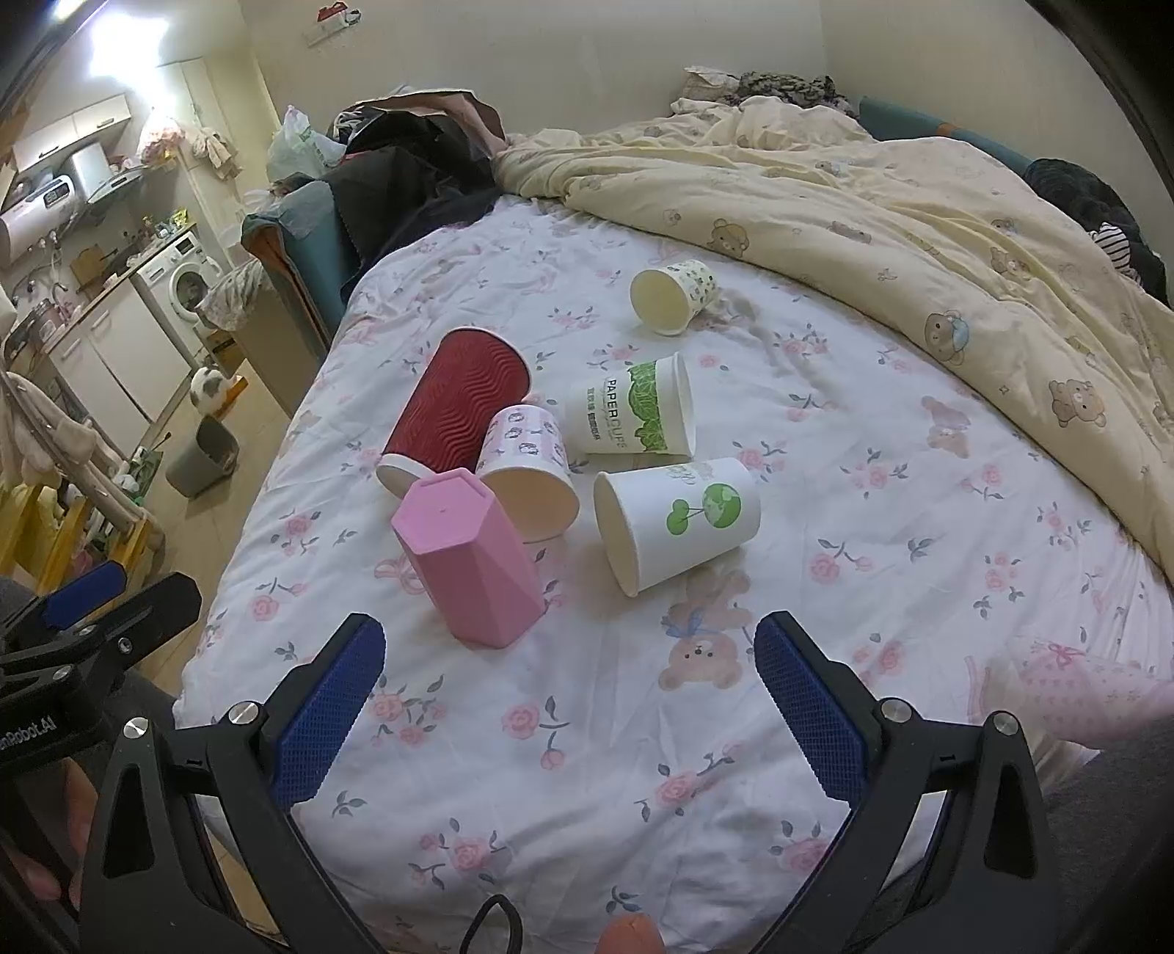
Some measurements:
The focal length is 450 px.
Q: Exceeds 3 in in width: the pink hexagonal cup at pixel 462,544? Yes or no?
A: No.
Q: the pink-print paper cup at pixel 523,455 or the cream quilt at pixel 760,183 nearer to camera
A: The pink-print paper cup.
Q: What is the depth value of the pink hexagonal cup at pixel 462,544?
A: 7.7 in.
